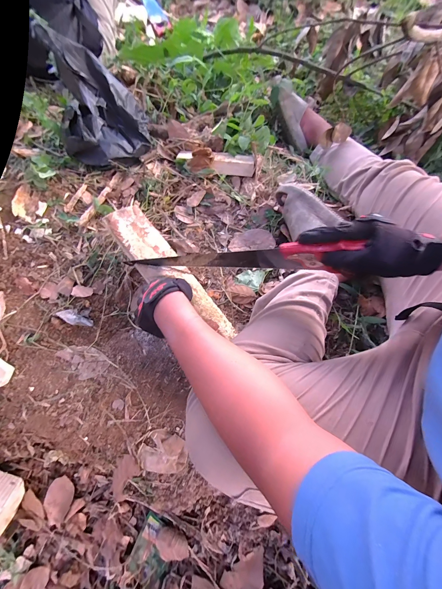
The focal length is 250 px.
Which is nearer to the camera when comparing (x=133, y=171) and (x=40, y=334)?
(x=40, y=334)

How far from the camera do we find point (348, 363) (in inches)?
15.42

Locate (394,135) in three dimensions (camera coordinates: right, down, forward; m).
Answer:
(0.518, -0.474, 0.733)

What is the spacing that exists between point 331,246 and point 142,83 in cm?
99.0

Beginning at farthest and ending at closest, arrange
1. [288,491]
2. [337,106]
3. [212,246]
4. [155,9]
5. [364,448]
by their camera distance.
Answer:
[155,9], [337,106], [212,246], [364,448], [288,491]

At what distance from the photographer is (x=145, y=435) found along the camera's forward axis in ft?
1.62

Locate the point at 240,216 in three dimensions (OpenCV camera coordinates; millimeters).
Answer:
(55, -221, 697)

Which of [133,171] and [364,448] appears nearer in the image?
[364,448]

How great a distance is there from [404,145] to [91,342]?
990 mm

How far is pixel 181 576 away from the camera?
52.7cm

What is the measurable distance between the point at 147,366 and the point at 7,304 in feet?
1.11

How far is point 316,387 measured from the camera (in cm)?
34.6

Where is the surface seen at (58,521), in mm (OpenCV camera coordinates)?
(-387, 541, 583)

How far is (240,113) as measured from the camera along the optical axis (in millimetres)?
784

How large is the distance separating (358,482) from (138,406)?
0.43 metres

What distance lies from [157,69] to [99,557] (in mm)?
1541

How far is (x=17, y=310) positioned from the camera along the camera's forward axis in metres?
0.54

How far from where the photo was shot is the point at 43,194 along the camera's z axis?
642mm

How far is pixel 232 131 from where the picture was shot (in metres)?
0.78

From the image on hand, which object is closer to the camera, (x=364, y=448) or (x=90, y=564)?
(x=364, y=448)

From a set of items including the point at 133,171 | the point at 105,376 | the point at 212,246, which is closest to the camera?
the point at 105,376

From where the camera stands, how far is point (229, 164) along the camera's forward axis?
726mm

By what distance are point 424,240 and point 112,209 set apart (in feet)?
2.21
